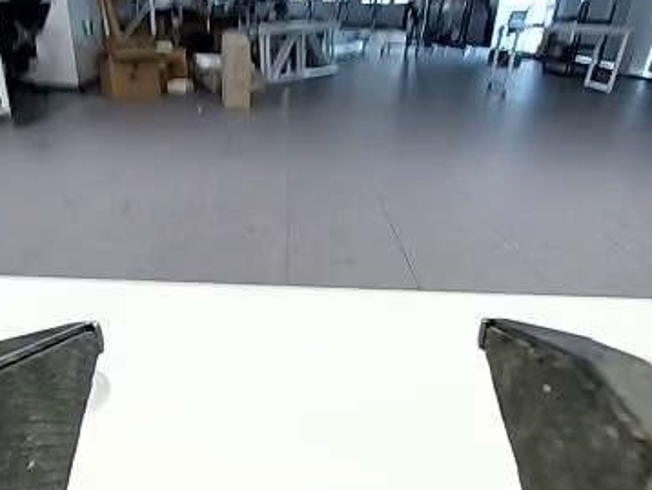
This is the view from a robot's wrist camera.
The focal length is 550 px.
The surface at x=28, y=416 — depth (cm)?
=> 7.1 centimeters or so.
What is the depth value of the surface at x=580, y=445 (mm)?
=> Approximately 68 millimeters.
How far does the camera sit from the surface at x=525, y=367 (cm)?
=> Roughly 8.3 centimeters from the viewpoint.
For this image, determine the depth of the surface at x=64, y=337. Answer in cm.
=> Its depth is about 8.7 centimeters.
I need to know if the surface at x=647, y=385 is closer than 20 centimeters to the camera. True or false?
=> true
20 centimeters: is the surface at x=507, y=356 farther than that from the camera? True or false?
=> false
